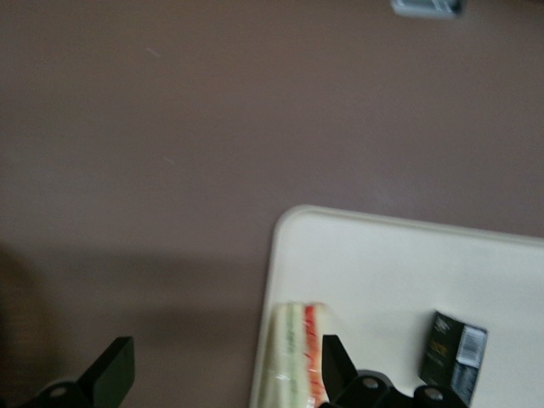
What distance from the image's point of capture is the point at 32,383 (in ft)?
1.06

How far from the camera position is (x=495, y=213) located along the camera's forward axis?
1.192 feet

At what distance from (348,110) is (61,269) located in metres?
0.35

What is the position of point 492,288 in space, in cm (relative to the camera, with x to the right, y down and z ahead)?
(23.7, 8.7, 35.5)

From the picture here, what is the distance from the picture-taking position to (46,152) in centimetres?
34.6

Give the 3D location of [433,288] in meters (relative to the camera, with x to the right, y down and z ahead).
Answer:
(0.170, 0.086, 0.352)

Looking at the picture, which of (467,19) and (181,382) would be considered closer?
(181,382)

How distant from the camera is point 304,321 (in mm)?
340

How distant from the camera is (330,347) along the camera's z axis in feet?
0.44

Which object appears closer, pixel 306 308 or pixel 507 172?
pixel 306 308

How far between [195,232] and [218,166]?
0.07 m

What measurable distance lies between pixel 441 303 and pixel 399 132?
191 mm

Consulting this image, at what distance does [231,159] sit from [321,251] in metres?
0.14

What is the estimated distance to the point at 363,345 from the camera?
0.34m

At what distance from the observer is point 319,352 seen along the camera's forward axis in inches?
12.98

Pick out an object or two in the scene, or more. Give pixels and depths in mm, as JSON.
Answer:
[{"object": "sandwich", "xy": [293, 358], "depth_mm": 331}]

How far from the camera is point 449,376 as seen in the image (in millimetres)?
301

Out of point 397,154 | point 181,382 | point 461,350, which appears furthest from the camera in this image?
point 397,154
